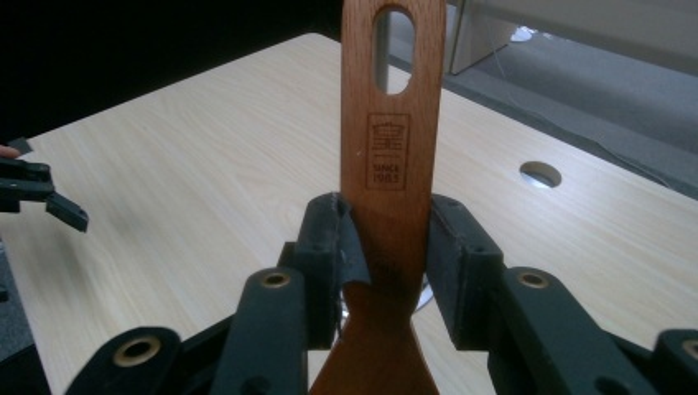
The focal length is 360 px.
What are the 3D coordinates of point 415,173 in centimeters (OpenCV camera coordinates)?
(1.6, -0.6, 8.6)

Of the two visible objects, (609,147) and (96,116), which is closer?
(96,116)

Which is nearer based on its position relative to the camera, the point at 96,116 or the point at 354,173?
the point at 354,173

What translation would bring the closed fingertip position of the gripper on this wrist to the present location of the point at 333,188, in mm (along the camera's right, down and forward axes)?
(-27, -17, 317)

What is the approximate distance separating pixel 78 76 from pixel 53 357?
0.705m

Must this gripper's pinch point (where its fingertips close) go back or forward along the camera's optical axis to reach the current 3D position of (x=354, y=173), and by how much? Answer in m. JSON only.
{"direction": "back", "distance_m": 0.026}

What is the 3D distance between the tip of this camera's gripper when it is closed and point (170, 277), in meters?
0.311

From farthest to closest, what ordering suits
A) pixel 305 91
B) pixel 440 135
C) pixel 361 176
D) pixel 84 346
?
1. pixel 305 91
2. pixel 440 135
3. pixel 84 346
4. pixel 361 176

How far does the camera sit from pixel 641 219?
0.389 metres

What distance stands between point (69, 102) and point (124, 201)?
1.800ft

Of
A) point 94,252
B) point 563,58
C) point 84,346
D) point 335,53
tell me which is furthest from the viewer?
point 563,58

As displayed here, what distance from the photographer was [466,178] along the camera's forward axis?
0.437 metres

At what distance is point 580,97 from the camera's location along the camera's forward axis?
1929 mm

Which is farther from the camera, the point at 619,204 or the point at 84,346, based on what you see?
the point at 619,204

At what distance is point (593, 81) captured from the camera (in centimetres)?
205.0

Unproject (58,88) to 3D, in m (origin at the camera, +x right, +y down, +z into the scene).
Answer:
(-0.621, -0.234, 0.760)

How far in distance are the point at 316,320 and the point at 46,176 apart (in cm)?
37.9

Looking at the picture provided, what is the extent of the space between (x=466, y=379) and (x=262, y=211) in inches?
10.33

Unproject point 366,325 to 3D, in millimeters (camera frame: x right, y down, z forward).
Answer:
(5, 33, 93)

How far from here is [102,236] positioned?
389 millimetres

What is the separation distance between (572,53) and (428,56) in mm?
2762

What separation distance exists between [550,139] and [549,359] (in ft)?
1.684

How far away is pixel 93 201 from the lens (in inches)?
16.74

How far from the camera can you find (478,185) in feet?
1.409

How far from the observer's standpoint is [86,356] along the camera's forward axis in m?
0.302

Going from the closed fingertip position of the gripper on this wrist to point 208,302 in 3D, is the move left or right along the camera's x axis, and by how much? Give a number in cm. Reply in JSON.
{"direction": "left", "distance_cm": 14.0}

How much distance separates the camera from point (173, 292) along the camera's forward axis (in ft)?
1.120
